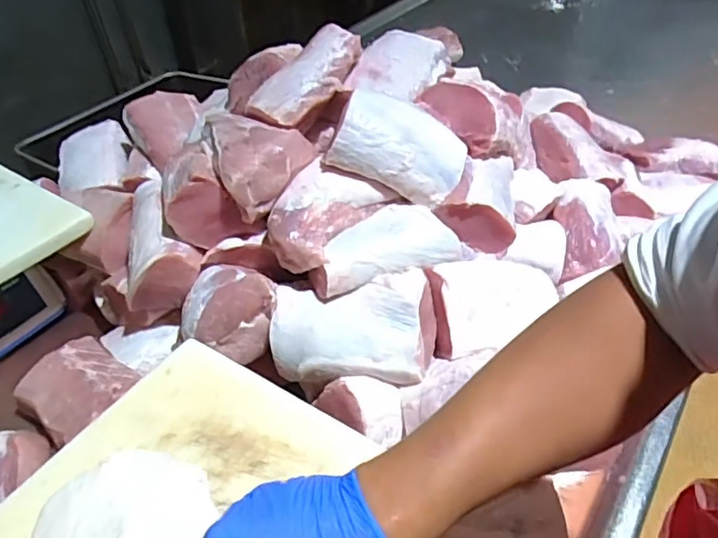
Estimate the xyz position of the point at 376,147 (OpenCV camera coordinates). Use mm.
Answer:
(21, -143, 668)

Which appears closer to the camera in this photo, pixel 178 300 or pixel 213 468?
pixel 213 468

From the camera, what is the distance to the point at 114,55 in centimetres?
254.1

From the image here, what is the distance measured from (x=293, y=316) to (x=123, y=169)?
52.2 cm

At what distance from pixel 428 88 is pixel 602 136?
0.43 metres

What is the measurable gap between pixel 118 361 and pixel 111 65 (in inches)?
88.30

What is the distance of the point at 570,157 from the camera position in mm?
868

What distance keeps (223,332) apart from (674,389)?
0.46 meters

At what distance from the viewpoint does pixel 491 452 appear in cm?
31.0

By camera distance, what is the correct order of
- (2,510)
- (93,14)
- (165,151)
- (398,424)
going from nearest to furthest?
(2,510), (398,424), (165,151), (93,14)

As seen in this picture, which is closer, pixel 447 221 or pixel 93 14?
pixel 447 221

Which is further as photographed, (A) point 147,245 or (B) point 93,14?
(B) point 93,14

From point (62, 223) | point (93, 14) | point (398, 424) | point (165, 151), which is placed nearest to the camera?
point (398, 424)

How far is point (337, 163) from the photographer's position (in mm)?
680

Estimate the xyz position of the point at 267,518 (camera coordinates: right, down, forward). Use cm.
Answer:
(-4.9, 13.4, 30.3)

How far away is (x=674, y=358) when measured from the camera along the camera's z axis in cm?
33.8

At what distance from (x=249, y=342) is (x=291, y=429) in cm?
19.3

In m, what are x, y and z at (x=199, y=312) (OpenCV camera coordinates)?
(-0.181, 0.050, 0.646)

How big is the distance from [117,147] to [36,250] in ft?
1.06

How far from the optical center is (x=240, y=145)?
0.69m

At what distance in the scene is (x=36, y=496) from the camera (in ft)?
1.51

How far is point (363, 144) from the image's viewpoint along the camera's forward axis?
0.67m

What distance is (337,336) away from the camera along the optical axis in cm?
63.0
